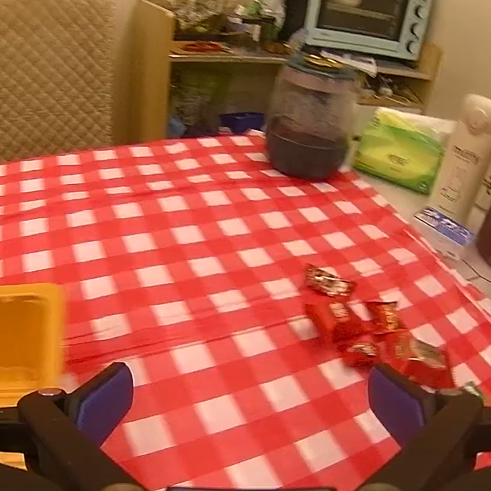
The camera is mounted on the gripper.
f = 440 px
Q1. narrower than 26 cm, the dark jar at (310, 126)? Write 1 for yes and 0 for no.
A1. 1

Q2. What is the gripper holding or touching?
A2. The gripper is open and is not holding anything.

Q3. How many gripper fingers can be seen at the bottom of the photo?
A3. Two fingers

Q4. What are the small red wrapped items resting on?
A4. They are resting on the red and white checked tablecloth.

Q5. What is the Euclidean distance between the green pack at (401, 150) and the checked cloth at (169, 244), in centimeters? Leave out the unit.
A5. 40.3

